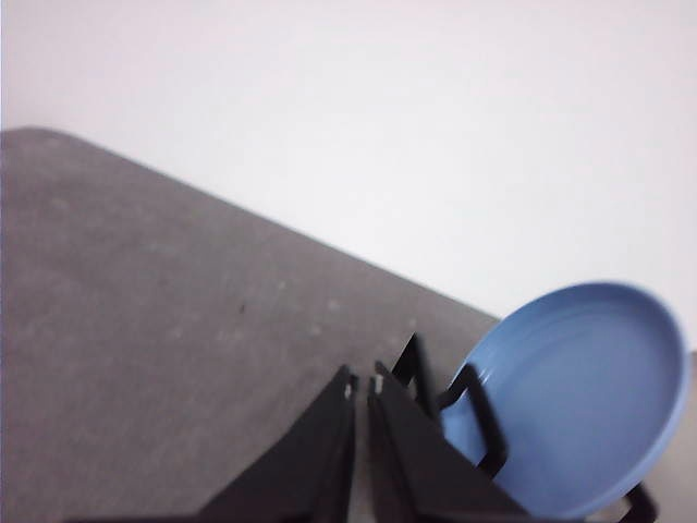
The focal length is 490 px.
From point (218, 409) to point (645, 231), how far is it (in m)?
0.655

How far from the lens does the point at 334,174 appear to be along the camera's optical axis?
723 millimetres

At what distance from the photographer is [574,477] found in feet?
1.060

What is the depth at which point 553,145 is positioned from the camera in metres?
0.686

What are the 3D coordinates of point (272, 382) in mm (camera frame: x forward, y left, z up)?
(408, 74, -101)

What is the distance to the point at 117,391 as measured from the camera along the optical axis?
0.328 metres

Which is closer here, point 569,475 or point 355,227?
point 569,475

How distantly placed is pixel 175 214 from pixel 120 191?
70 millimetres

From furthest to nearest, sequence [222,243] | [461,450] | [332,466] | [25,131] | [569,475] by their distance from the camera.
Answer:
[25,131], [222,243], [461,450], [569,475], [332,466]

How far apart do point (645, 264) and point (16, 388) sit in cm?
78.1

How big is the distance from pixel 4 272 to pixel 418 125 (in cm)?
50.6

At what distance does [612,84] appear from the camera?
649 mm

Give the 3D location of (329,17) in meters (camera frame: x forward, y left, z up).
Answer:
(0.636, 0.042, 0.311)

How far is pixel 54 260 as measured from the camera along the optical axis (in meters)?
0.426

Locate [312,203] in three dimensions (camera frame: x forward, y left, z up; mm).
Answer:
(743, 76, 87)

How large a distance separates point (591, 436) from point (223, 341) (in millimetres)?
295

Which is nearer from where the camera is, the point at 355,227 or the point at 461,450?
the point at 461,450

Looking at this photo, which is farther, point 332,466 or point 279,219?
point 279,219

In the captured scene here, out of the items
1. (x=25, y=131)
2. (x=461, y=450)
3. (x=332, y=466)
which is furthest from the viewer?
(x=25, y=131)

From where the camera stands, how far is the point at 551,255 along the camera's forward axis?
0.755 metres

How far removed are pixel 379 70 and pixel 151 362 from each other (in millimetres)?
474

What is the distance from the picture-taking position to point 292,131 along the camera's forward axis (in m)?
0.700

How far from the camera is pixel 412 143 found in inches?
27.43
